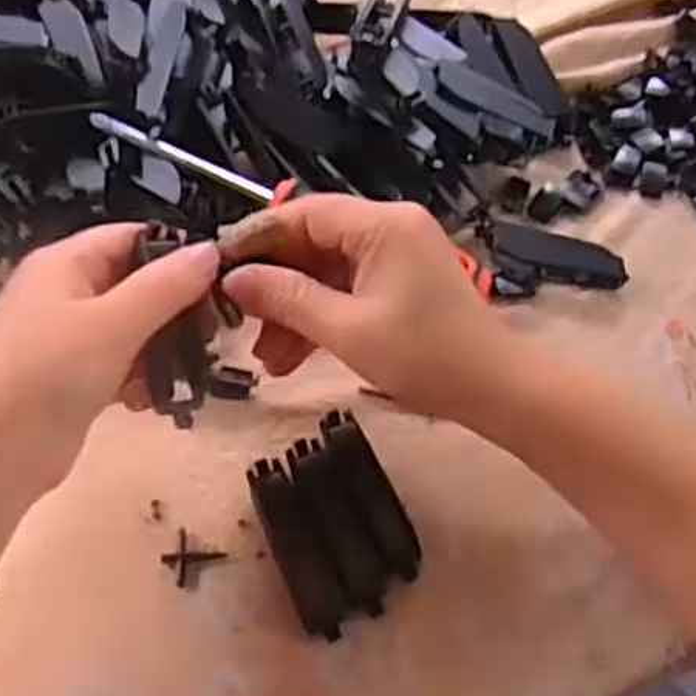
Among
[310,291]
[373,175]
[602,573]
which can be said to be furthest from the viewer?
[373,175]

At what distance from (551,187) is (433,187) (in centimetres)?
6.7

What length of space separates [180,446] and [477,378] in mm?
149

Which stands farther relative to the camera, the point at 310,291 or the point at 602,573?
the point at 602,573

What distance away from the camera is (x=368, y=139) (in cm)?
43.5

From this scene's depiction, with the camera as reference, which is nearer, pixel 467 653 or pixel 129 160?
pixel 467 653

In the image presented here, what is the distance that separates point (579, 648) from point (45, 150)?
0.33 meters

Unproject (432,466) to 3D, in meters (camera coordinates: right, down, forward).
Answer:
(0.037, 0.051, 0.381)

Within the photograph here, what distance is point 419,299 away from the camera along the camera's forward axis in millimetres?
309

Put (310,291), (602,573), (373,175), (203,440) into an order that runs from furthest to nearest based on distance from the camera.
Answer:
(373,175)
(203,440)
(602,573)
(310,291)

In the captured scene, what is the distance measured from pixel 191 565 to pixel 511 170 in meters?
0.25

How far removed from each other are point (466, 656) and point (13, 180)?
11.61 inches

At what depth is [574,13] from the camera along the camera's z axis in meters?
0.49

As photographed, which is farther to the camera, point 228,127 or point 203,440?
point 228,127

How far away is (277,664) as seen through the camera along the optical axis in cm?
34.8

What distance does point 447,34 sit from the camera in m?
0.45

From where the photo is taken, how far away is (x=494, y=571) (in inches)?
14.20

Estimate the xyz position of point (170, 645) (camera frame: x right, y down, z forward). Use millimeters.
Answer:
(-68, 116, 354)

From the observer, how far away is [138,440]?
1.282 feet

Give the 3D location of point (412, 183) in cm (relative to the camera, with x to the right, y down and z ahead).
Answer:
(3.2, -8.1, 42.9)

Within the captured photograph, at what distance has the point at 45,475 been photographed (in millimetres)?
291

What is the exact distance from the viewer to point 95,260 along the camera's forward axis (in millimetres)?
326

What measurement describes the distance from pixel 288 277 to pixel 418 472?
11.1 centimetres
